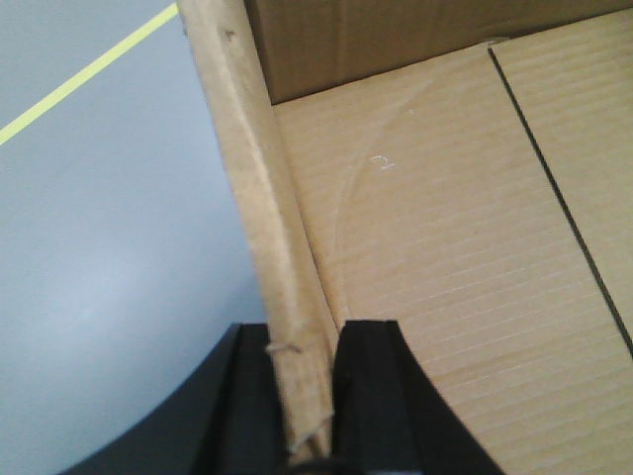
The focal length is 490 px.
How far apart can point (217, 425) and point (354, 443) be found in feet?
0.067

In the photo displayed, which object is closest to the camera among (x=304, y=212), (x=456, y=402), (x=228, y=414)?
(x=228, y=414)

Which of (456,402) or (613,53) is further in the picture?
(613,53)

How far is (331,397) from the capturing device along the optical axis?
3.31 inches

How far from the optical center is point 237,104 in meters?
0.096

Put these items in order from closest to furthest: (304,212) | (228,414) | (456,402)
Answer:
(228,414) → (456,402) → (304,212)

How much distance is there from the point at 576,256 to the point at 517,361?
0.069m

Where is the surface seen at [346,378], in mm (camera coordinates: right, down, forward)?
(7, 28, 84)

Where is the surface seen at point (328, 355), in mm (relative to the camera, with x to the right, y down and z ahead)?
(4, 24, 86)

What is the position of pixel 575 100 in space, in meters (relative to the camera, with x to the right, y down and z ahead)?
(0.166, -0.072, 0.305)

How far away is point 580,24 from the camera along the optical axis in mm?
320

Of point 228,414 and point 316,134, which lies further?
point 316,134

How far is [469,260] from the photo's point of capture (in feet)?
0.910

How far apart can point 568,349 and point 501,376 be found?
0.039 meters

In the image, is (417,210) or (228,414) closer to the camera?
(228,414)

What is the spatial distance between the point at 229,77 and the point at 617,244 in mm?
269

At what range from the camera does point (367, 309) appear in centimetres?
26.8

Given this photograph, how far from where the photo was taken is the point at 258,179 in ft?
0.303

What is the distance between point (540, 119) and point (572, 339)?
131 millimetres

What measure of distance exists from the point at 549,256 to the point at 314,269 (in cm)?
13.9

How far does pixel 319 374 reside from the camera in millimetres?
81

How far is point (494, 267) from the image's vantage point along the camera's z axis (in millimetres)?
276

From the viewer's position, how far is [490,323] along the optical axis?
268 mm
